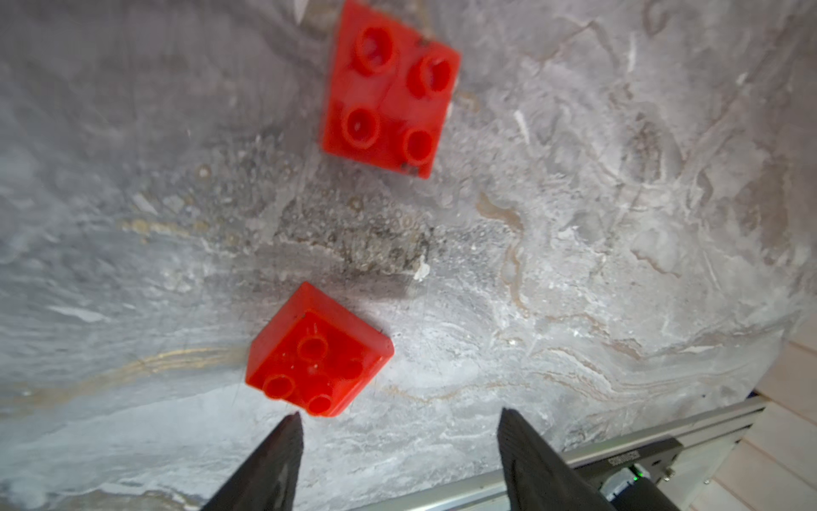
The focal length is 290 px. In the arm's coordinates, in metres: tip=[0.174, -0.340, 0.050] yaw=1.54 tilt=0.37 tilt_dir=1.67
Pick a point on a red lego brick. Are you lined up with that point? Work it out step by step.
Red lego brick: at (319, 354)
Going straight down, the gripper lands at: (382, 376)
Gap right in the picture ≈ -0.022 m
Gap up in the picture ≈ 0.020 m
Picture right, in the arm's axes = (cos(yaw), sin(yaw)) = (cos(1.54), sin(1.54)) = (0.031, 1.000)
Picture up, in the arm's axes = (-sin(yaw), cos(yaw)) = (-1.000, 0.031)
Move = gap right × picture right + gap up × picture up = -0.022 × (0.031, 1.000) + 0.020 × (-1.000, 0.031) = (-0.021, -0.021) m
New position = tip + move = (0.174, -0.340) + (-0.021, -0.021) = (0.153, -0.361) m
Distance to move = √((-0.021)² + (-0.021)²) = 0.030 m
Lined up (within 0.02 m)? 0.030 ≥ 0.02, so no
